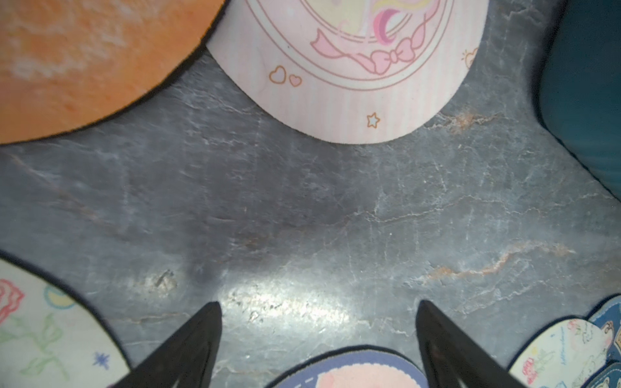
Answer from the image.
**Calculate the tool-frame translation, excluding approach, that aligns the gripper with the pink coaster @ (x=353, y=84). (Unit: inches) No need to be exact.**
The sideways and vertical offset from the gripper's axis to the pink coaster @ (x=353, y=84) is 1 inch right and 3 inches up.

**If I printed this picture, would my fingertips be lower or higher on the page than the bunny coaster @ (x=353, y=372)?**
In the picture, the fingertips appear higher than the bunny coaster @ (x=353, y=372).

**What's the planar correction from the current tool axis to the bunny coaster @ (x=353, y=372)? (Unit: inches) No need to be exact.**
It's 1 inch right and 3 inches down in the gripper's frame.

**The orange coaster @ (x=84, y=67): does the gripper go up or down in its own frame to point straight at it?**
Move up.

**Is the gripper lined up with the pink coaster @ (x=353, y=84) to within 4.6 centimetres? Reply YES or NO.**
NO

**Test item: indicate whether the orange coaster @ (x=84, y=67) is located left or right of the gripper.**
Hmm, left.

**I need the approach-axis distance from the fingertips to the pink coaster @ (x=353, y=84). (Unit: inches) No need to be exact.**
3 inches along the approach axis.

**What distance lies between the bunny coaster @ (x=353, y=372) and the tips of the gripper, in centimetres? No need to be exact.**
8 centimetres away.

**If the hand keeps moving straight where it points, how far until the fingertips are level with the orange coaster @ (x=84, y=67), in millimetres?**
30 millimetres in the pointing direction.

